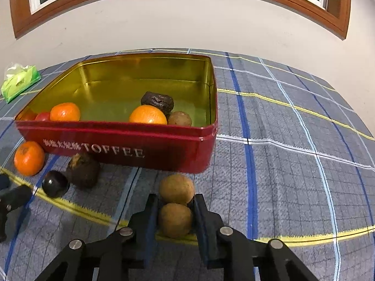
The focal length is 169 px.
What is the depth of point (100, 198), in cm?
13.1
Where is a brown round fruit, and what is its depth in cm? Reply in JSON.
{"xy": [175, 219], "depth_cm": 10.0}
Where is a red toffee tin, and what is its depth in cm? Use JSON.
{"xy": [126, 146], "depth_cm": 13.1}
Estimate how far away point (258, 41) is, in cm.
44.5
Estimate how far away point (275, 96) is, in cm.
24.7
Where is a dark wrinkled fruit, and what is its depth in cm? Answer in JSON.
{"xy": [157, 102], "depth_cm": 17.4}
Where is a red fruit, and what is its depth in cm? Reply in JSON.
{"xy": [43, 116], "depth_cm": 17.0}
